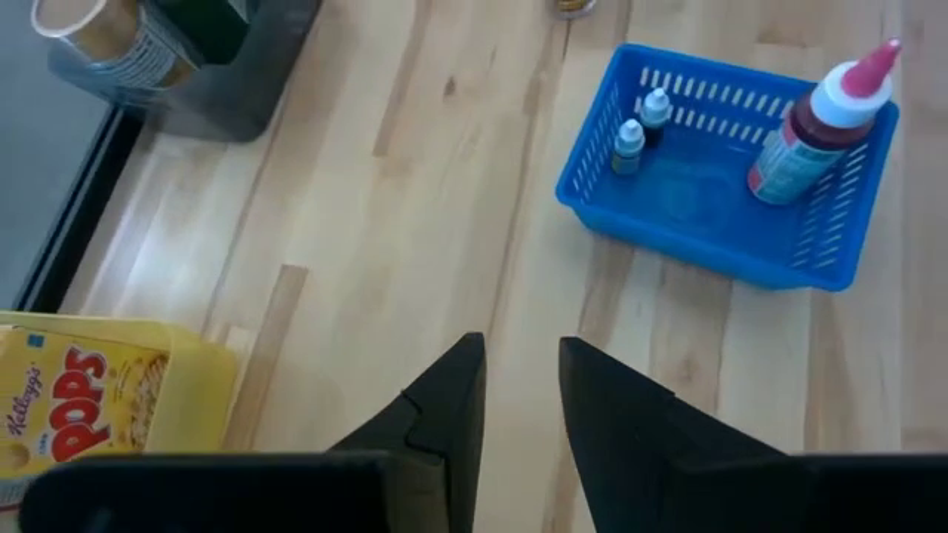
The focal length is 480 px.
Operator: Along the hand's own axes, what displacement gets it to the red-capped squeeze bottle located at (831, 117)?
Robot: 15.4 cm to the right / 4.7 cm up / 13.7 cm forward
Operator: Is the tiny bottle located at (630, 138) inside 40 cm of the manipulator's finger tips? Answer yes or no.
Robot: yes
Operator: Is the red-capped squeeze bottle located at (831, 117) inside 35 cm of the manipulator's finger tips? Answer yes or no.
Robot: yes
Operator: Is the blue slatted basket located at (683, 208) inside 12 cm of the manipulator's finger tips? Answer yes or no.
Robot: no
